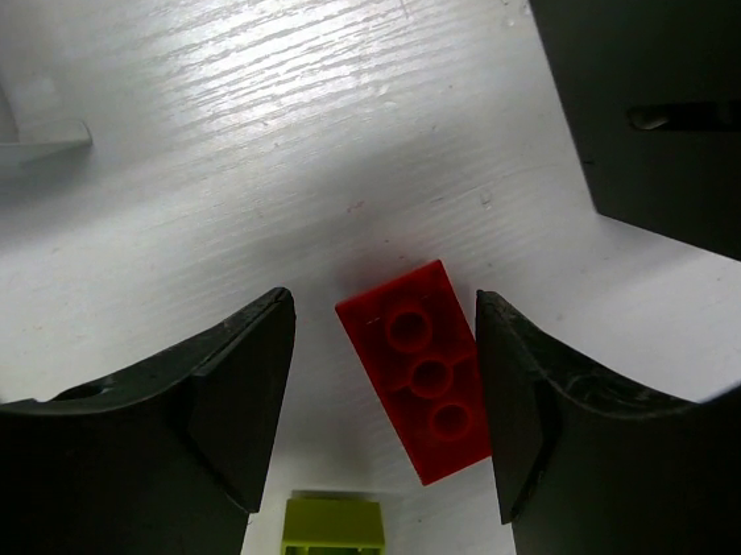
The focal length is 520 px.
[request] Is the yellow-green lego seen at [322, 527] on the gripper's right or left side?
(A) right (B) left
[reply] B
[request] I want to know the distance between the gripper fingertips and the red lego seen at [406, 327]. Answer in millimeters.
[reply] 10 mm.
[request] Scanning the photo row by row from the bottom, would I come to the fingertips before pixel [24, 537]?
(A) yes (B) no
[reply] B
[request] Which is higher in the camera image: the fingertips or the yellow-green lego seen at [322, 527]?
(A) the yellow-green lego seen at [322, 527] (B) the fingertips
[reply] B
